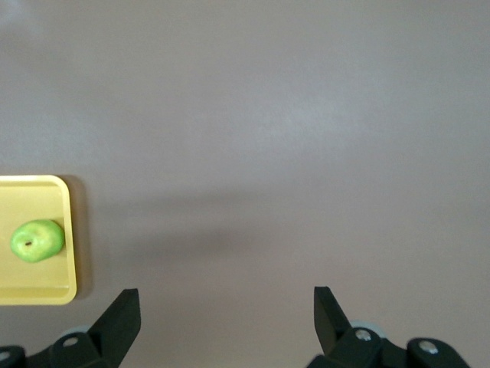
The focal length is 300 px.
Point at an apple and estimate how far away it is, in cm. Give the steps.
Pixel: (37, 241)
Endpoints: (30, 221), (44, 259)
Apparent size = √((44 − 30)² + (259 − 221)²) = 40 px
True size ≈ 7.7 cm
Depth = focal length × true size ÷ apparent size = 300 × 7.7 ÷ 40 = 57.8 cm
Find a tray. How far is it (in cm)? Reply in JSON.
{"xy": [31, 199], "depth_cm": 60.2}
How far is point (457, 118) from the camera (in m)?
0.55
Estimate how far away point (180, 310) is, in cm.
62.0
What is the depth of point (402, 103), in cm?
55.1
